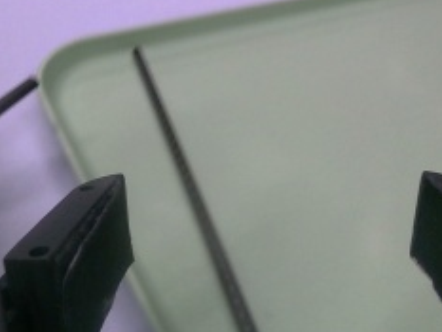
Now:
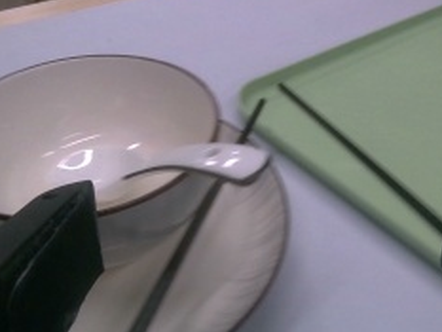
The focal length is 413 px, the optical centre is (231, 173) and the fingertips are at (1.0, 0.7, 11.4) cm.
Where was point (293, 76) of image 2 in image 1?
[159, 42]
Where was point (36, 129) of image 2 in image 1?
out of view
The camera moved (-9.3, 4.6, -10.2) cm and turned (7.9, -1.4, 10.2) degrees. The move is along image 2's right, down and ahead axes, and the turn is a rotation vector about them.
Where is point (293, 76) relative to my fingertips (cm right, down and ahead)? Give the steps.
Match in image 1: (159, 42)
Lens distortion: small
Without the rotation = (159, 42) rotated by (-7.9, 1.4, -10.2) degrees = (155, 116)
Shift in x = 155 − 293 = -138 px
Pixels from centre = 155 − 231 = -76 px
Depth = (focal length × move right − pixels from centre × move ahead) ÷ shift = (413 × (-9.3) − (-76) × (-10.2)) ÷ (-138) = (-3840.9 − 775.2) ÷ (-138) = -4616.1 ÷ (-138) = 33.5 cm
Right of the camera = (x − centre x) × depth ÷ focal length = (293 − 231) × 33.5 ÷ 413 = 5.0 cm
Down from the camera = (y − centre y) × depth ÷ focal length = (76 − 173) × 33.5 ÷ 413 = -7.9 cm
From the fingertips = (right, down, depth) − fingertips = (5.0, -7.9, 33.5) − (1.0, 0.7, 11.4) = (4.0, -8.6, 22.1) cm
Between the fingers? no
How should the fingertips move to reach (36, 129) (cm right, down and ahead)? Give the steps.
Match in image 1: out of view, so can't triangulate
Estimated depth ≈ 20.9 cm
Right of the camera = (x − centre x) × depth ÷ focal length = (36 − 231) × 20.9 ÷ 413 = -9.9 cm
Down from the camera = (y − centre y) × depth ÷ focal length = (129 − 173) × 20.9 ÷ 413 = -2.2 cm
From the fingertips = (right, down, depth) − fingertips = (-9.9, -2.2, 20.9) − (1.0, 0.7, 11.4) = (-10.9, -2.9, 9.5) cm
Between the fingers? no
